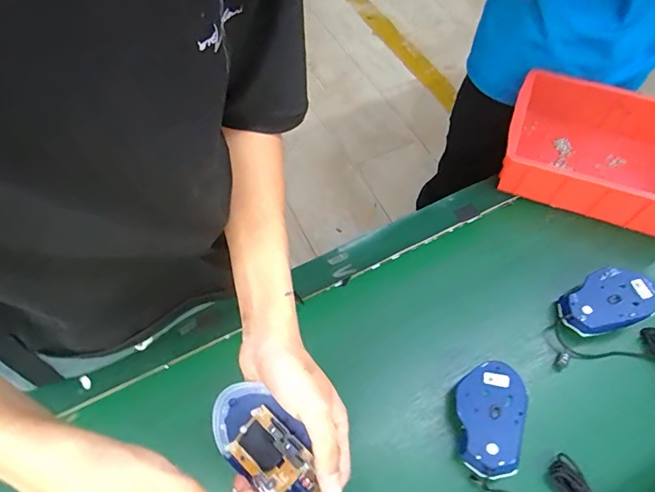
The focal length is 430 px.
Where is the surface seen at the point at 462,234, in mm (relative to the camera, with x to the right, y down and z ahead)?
(204, -17, 639)

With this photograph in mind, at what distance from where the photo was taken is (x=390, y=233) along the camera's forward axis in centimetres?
63.9

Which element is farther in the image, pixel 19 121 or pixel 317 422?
pixel 317 422

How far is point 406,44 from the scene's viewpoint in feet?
6.161

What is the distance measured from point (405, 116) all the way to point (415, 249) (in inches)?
49.96

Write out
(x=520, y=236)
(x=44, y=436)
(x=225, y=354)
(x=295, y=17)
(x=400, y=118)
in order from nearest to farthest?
(x=44, y=436), (x=295, y=17), (x=225, y=354), (x=520, y=236), (x=400, y=118)

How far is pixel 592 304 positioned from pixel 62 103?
574 mm

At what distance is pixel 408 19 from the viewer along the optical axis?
1.936 metres

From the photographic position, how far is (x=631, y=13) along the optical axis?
0.571m

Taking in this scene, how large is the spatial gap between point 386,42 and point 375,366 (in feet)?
5.697

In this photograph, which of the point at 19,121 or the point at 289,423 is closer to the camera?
the point at 19,121

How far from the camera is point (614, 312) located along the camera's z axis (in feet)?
1.690

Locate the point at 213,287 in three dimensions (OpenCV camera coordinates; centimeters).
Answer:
(-11.7, 4.3, 44.9)

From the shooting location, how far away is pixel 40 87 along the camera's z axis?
0.190 meters

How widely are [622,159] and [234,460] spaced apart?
2.299 ft

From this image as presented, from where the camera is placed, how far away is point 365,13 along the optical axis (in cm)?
197.7

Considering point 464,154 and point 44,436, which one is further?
point 464,154

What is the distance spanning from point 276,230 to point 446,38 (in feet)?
5.688

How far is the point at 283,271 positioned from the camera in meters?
0.360

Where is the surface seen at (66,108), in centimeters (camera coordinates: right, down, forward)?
(-11.8, -6.2, 20.2)

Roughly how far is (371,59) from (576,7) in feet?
4.678

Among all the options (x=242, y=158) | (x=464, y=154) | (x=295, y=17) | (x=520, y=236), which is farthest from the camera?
(x=464, y=154)

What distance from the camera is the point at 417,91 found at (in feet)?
5.794
